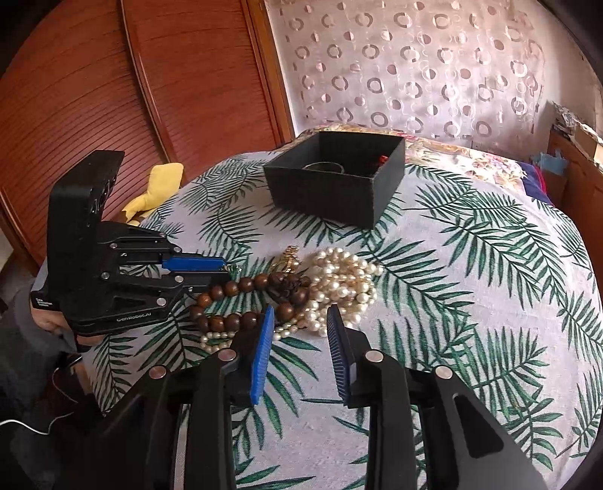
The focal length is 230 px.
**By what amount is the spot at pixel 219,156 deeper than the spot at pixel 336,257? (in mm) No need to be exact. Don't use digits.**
Eight hundred thirty-seven millimetres.

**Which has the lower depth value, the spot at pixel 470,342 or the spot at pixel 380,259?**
The spot at pixel 470,342.

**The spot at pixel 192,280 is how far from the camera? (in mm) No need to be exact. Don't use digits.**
One hundred seventy-three millimetres.

